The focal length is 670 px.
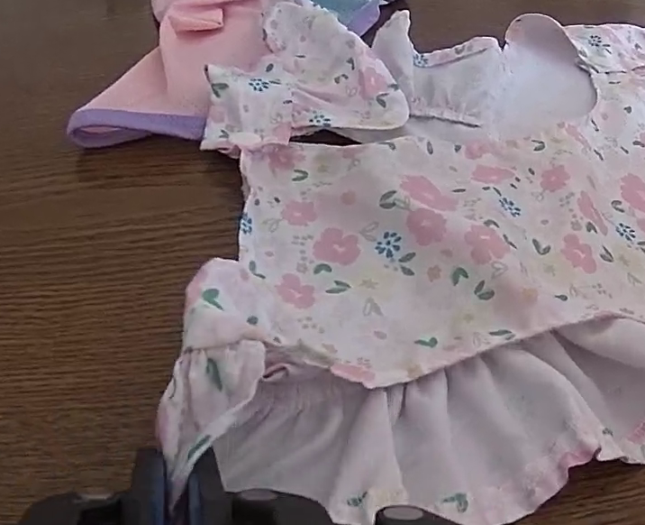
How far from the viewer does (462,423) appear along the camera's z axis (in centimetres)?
18.5

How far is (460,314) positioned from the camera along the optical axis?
212 millimetres

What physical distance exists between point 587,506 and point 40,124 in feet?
0.957

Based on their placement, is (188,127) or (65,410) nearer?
(65,410)

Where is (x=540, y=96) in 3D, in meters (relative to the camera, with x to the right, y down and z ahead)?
(0.119, -0.088, 0.340)

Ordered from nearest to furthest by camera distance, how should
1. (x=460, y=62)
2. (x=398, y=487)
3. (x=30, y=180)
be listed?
(x=398, y=487) < (x=30, y=180) < (x=460, y=62)

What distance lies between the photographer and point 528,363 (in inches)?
7.73

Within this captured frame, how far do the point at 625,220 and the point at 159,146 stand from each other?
0.208 metres

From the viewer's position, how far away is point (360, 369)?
7.33 inches

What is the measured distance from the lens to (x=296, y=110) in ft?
0.955

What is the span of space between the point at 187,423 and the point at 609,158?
0.804 feet

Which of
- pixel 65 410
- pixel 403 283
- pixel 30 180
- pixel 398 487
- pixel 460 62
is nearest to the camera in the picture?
pixel 398 487

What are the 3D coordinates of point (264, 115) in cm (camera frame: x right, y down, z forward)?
(-2.4, -6.3, 28.4)

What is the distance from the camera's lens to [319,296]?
0.727 feet

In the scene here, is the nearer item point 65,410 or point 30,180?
point 65,410

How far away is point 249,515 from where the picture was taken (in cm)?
10.4

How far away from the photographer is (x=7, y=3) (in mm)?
453

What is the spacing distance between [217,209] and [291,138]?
1.93 inches

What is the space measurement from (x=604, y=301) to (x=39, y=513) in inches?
7.89

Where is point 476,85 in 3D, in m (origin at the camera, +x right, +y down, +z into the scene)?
(0.079, -0.087, 0.321)

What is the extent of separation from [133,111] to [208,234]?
0.258ft

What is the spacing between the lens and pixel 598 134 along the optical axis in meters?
0.314
